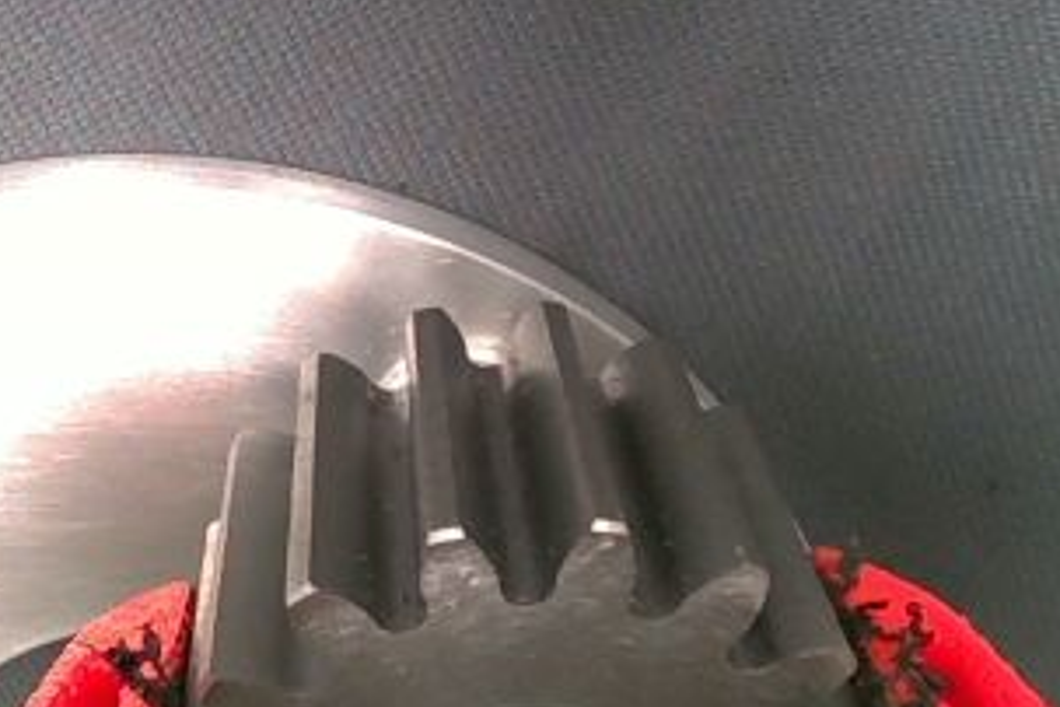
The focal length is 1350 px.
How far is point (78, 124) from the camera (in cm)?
11.3
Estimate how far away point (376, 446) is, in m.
0.090
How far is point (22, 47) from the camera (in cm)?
11.0
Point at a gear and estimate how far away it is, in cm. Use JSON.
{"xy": [519, 684], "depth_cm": 7.5}
